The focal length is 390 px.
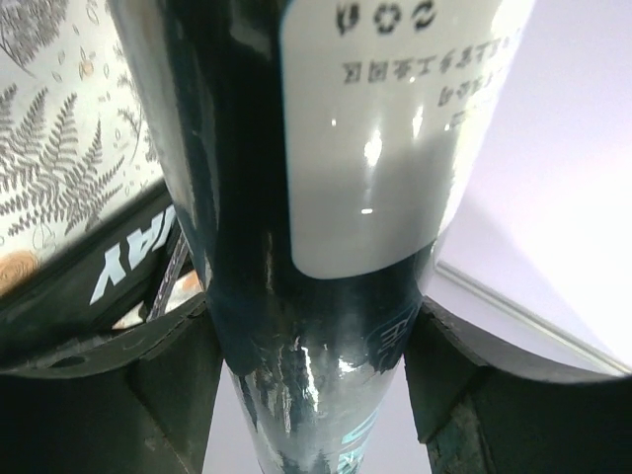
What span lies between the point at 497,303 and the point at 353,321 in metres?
1.05

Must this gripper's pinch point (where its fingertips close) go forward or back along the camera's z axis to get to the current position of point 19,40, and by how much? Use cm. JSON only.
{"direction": "forward", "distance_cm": 5.6}

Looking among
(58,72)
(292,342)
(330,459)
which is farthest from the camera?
(58,72)

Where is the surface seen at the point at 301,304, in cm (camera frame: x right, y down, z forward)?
(-0.3, 1.4, 8.4)

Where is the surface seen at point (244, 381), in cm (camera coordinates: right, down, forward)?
(-2.2, 4.2, 11.5)

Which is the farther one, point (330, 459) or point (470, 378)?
point (330, 459)

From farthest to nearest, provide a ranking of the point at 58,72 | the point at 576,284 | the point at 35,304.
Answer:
1. the point at 576,284
2. the point at 35,304
3. the point at 58,72

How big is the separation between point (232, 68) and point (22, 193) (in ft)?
0.89

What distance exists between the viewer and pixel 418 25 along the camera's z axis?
0.05 meters

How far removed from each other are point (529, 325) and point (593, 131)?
23.69 inches

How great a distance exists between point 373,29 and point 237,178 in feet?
0.10

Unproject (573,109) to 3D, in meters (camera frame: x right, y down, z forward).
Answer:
(0.374, -0.192, 0.557)

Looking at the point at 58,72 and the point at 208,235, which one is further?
the point at 58,72

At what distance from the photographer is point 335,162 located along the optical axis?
62 mm

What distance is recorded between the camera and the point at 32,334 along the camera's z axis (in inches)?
12.04

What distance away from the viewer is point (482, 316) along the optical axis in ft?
3.35

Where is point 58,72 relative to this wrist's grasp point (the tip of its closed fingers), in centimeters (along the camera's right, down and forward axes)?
(-15.6, -12.2, 8.3)

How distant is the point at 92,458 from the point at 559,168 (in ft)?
2.45

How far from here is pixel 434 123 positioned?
0.207 feet

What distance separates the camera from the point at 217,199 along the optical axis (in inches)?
2.78

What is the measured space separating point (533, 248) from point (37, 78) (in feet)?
2.86

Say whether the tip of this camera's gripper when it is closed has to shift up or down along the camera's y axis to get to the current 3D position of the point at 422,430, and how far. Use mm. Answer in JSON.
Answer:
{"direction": "down", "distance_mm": 35}

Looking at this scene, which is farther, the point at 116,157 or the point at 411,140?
the point at 116,157

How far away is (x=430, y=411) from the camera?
103mm

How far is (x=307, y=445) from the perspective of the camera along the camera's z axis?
13.0 centimetres

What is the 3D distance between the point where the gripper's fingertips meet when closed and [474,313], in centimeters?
98.6

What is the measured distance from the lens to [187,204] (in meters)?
0.08
